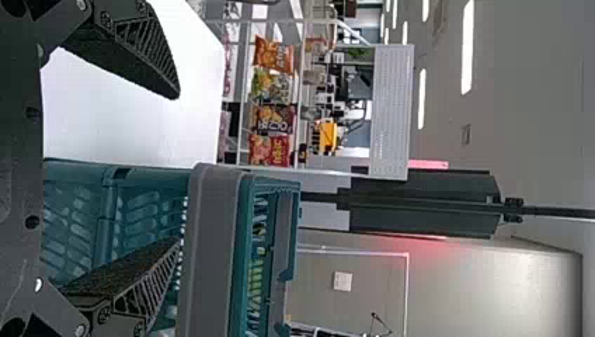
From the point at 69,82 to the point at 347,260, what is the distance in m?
2.09

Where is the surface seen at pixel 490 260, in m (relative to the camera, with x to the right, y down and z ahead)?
(1.314, 0.635, 2.053)

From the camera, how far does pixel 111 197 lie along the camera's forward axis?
0.28 m

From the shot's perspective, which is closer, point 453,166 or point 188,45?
point 188,45

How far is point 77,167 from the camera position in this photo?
28.6cm

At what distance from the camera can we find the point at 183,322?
25.9cm

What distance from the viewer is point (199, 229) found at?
0.26m

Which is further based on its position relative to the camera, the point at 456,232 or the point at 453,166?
the point at 453,166

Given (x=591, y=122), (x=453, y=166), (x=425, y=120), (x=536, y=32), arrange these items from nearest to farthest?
1. (x=591, y=122)
2. (x=536, y=32)
3. (x=453, y=166)
4. (x=425, y=120)

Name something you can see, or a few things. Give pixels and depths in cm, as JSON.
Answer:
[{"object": "basket", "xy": [214, 260], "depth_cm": 25.6}]

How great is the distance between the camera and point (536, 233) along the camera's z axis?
7.827 feet

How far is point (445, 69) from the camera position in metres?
4.78

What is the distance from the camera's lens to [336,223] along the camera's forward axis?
225.2cm

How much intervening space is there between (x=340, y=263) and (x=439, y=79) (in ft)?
13.31

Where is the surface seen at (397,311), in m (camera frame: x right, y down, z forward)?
(0.699, 1.004, 2.109)

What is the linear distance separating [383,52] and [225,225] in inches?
58.66

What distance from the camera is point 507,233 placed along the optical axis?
2.73m

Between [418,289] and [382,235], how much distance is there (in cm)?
44.1
